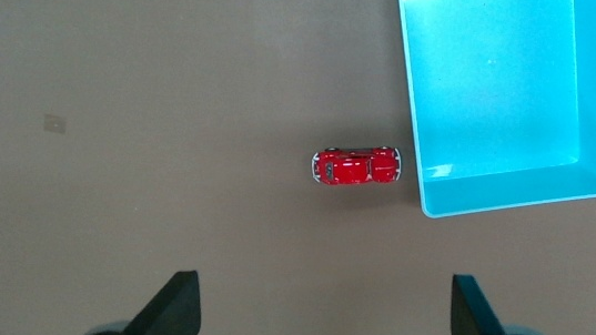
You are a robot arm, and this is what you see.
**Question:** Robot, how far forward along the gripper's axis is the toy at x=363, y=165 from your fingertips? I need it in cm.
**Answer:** 37.3cm.

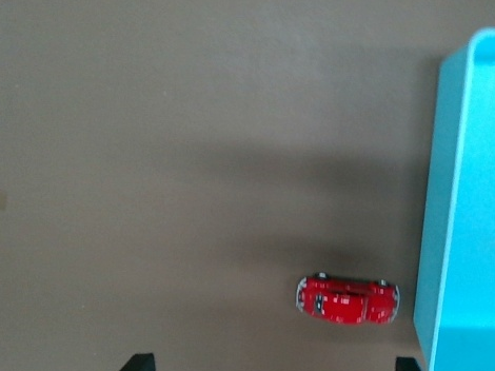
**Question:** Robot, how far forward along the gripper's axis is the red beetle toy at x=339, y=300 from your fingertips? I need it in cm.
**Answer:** 26.3cm.

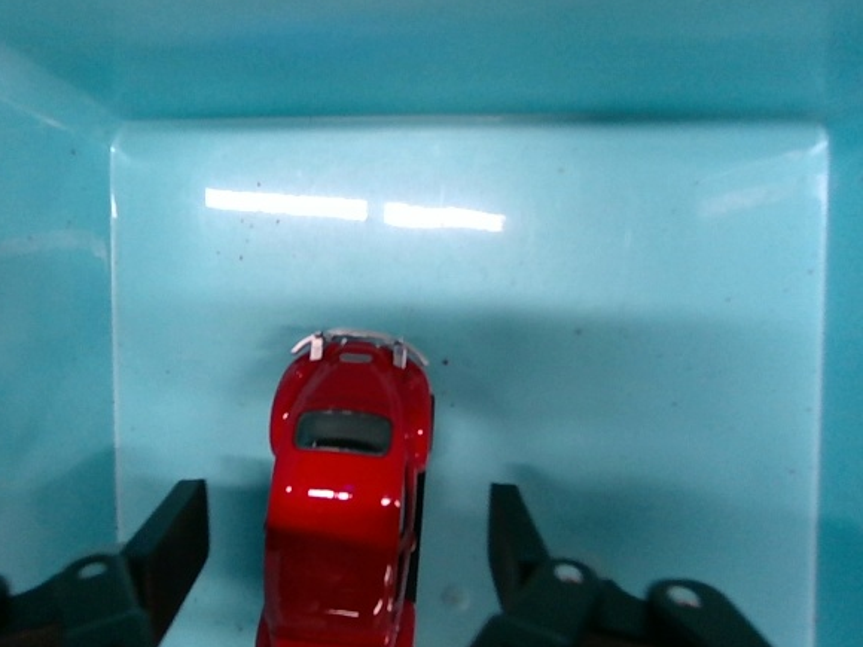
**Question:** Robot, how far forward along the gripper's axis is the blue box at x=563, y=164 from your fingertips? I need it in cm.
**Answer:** 1.6cm.

